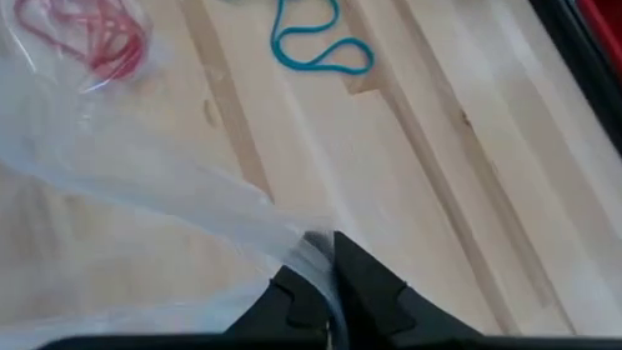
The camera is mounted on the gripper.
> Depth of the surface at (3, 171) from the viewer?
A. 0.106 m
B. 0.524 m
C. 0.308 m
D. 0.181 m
D. 0.181 m
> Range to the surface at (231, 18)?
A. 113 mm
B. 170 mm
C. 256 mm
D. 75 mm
C. 256 mm
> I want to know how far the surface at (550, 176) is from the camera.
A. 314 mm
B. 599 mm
A. 314 mm
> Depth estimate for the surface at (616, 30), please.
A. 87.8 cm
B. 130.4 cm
B. 130.4 cm
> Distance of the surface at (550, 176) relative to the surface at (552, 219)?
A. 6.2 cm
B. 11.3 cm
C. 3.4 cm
C. 3.4 cm
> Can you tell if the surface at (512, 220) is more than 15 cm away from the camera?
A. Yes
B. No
A. Yes
